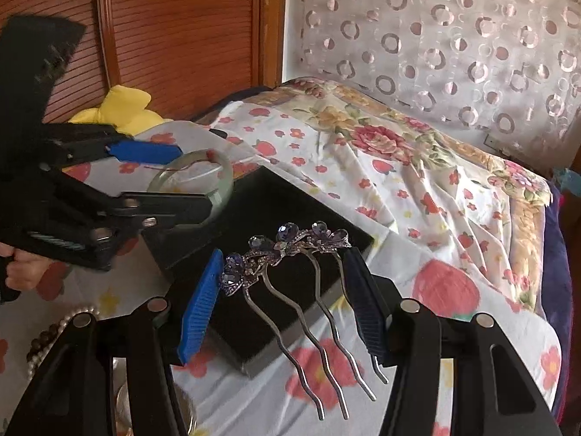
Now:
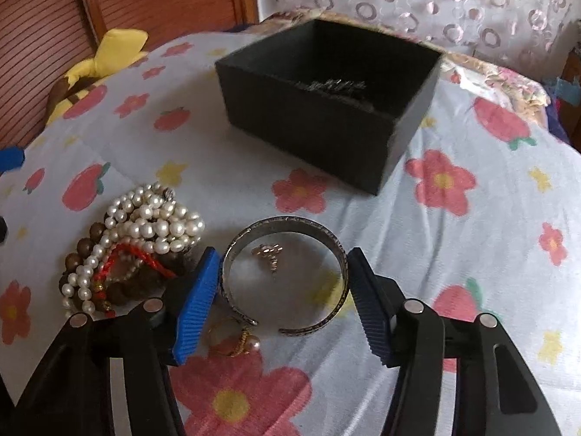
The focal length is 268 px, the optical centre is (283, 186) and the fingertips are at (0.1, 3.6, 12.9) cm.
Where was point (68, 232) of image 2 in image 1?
[36, 313]
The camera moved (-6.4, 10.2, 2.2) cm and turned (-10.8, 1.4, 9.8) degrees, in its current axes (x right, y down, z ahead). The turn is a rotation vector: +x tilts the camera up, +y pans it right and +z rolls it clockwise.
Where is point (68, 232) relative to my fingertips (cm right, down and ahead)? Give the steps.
Match in image 1: (36, 313)
Lens distortion: too large to triangulate
Estimated depth ≈ 15.0 cm
Right of the camera ≈ -16.0 cm
Down from the camera ≈ 3.4 cm
From the fingertips = (right, down, depth) − fingertips = (-16.0, 3.4, 15.0) − (0.1, 3.6, 12.9) = (-16.1, -0.2, 2.1) cm
Between the fingers? no
